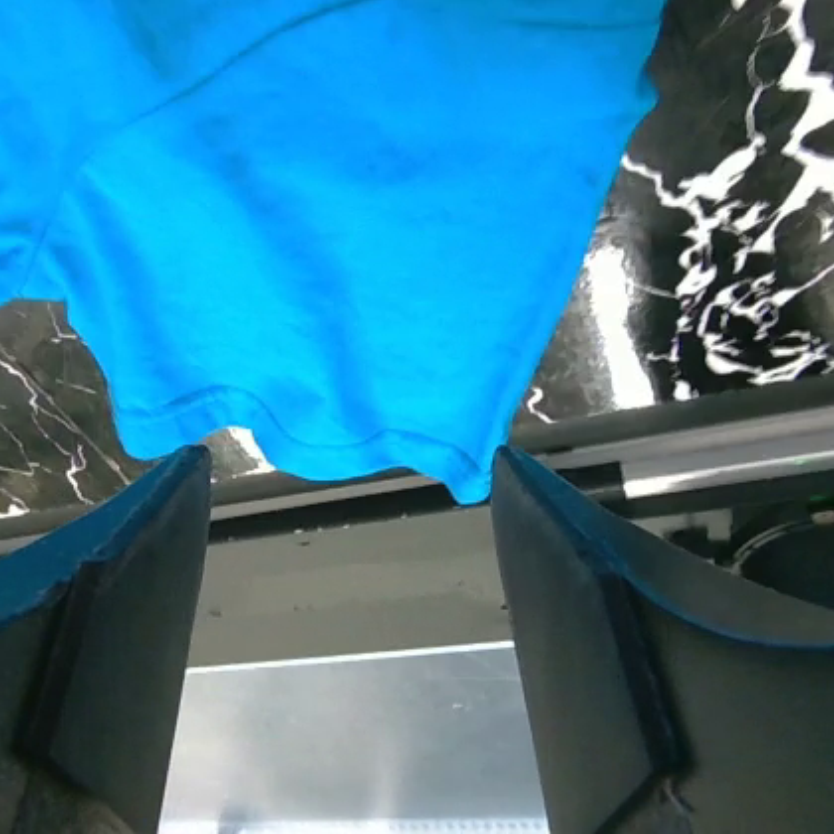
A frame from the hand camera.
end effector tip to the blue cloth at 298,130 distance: 3.7 inches
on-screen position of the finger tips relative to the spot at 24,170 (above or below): below
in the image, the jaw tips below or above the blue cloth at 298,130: below
